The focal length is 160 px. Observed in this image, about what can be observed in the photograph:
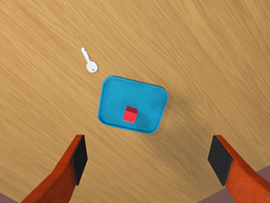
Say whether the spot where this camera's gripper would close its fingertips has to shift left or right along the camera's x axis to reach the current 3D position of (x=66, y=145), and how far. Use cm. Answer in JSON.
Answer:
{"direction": "left", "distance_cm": 20.9}

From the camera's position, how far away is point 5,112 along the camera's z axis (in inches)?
17.03

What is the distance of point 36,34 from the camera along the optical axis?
350 millimetres

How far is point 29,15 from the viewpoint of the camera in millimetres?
335

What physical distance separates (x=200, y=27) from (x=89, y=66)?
0.837ft

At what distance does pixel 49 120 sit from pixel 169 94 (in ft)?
1.075

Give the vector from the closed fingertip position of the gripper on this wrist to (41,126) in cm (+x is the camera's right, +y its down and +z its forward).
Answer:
(-26.9, 4.0, 34.0)

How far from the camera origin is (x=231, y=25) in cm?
33.1

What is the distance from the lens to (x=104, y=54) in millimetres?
363

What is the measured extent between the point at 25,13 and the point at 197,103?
1.414 ft

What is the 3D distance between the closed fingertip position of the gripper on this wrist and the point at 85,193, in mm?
558

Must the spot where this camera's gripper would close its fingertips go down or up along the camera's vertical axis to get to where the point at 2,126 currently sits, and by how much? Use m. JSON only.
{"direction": "down", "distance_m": 0.038}

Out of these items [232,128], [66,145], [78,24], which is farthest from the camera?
[66,145]

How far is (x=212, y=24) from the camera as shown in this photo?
331 millimetres

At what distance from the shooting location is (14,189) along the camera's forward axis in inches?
21.93

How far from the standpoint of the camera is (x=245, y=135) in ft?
1.431

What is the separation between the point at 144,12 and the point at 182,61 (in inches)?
5.13

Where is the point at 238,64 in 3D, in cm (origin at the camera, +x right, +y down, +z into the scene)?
(23.3, -8.3, 36.1)

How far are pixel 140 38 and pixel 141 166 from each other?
36.5 centimetres

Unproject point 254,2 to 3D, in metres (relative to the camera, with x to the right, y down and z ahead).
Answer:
(0.231, -0.191, 0.313)

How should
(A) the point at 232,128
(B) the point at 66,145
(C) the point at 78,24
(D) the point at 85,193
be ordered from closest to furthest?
(C) the point at 78,24
(A) the point at 232,128
(B) the point at 66,145
(D) the point at 85,193

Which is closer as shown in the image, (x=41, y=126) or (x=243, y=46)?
(x=243, y=46)

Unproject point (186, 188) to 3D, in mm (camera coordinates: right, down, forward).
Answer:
(170, 284, 527)

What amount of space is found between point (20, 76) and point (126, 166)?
0.378 meters

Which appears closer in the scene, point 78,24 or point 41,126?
point 78,24

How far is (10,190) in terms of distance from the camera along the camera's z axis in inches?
22.04
